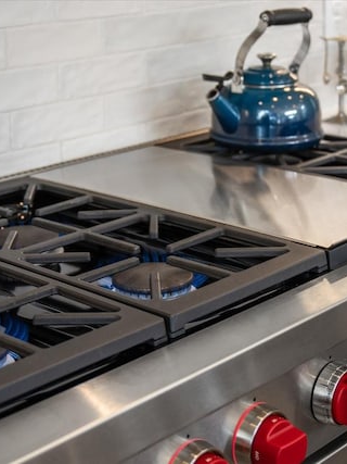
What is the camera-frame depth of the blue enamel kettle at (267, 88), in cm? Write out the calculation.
Edge pixels: (267, 9), (267, 150)
True span across the view ≈ 24.2 cm
Apparent span = 150 − 9 = 141 px
Focal length ≈ 990 px
Distance from the camera = focal length × true span ÷ apparent span = 990 × 24.2 ÷ 141 = 169.9 cm
